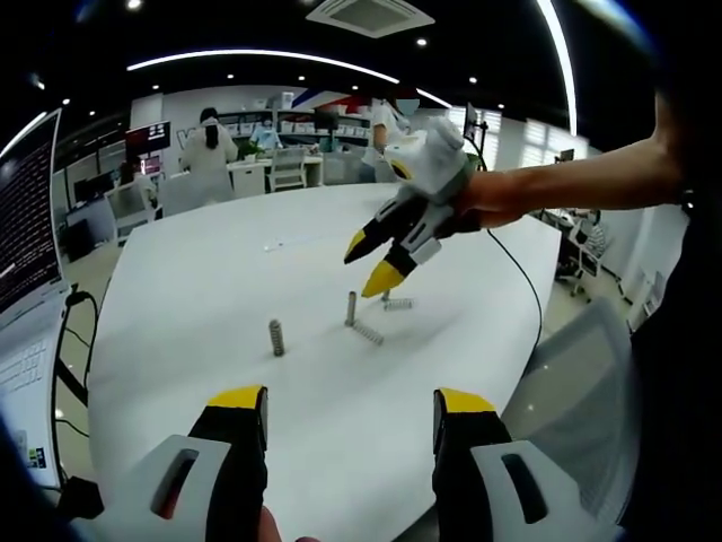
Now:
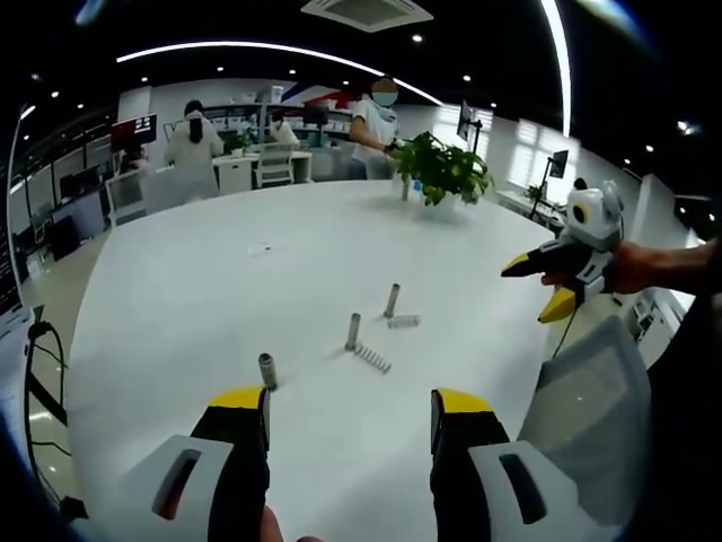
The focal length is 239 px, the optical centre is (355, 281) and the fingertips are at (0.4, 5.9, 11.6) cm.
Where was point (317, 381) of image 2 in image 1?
[318, 350]
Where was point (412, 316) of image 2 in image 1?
[406, 300]
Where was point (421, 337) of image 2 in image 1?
[415, 317]
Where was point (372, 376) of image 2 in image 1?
[369, 349]
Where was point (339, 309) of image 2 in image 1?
[341, 293]
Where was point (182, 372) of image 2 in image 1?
[199, 345]
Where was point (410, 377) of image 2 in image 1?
[402, 351]
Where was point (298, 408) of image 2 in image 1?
[300, 376]
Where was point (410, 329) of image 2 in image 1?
[404, 311]
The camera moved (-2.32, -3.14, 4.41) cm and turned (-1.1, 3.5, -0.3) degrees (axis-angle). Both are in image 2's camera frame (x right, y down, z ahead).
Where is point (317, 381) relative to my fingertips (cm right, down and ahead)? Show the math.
Same point in image 1: (318, 350)
Lens distortion: too large to triangulate
Estimated depth: about 26.5 cm
Right of the camera: about -4.5 cm
Down from the camera: about 11.8 cm
Offset = (right, down, depth) - fingertips = (-4.5, 11.8, 26.5) - (0.4, 5.9, 11.6) = (-4.9, 5.9, 14.9) cm
Between the fingers? no
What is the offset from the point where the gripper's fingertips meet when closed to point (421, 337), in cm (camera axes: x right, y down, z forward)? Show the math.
Same point in image 1: (415, 317)
Lens distortion: small
Corrected for the turn = (415, 317) rotated by (1.1, -3.5, 0.3) degrees = (399, 312)
Parallax in y = 312 - 337 = -25 px
Pixels from centre = 312 - 281 = 31 px
Depth = (focal length * move down - pixels from centre * move ahead) / parallax = (239 * (-3.14) - 31 * 4.41) / (-25) = (-750.46 - 136.71) / (-25) = -887.17 / (-25) = 35.5 cm
Right of the camera: about 10.3 cm
Down from the camera: about 8.6 cm
Offset = (right, down, depth) - fingertips = (10.3, 8.6, 35.5) - (0.4, 5.9, 11.6) = (9.9, 2.7, 23.9) cm
Between the fingers? no
